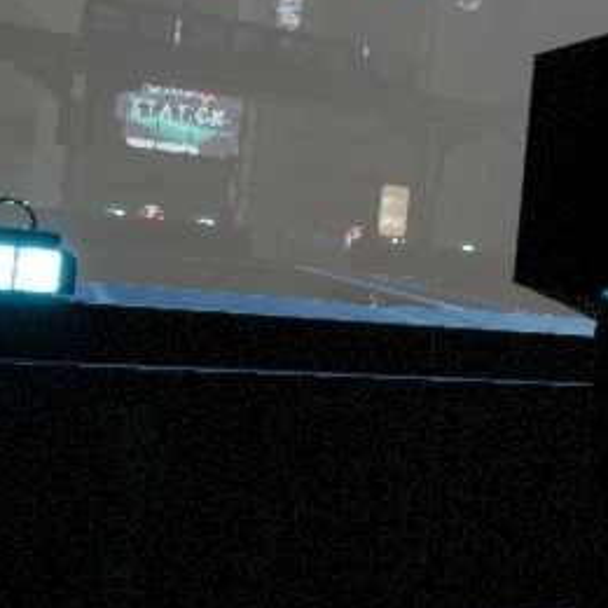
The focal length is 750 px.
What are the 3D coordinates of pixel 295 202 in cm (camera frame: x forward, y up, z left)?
(6187, 895, 77)

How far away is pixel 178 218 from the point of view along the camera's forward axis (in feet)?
186

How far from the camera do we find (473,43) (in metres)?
69.9

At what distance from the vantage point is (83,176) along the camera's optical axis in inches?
2219

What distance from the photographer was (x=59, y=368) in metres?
4.49

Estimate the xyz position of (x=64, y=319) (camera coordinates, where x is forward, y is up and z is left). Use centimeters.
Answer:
(460, -6, 148)

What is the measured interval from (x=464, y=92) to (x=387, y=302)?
39.8 metres

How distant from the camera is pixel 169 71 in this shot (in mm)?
45240

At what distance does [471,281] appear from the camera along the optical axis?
5405 cm

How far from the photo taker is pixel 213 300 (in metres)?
5.53

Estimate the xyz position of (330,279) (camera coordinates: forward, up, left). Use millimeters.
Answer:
(42974, 1765, -1464)

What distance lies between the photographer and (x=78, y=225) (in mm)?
44552

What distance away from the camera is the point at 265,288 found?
159 feet
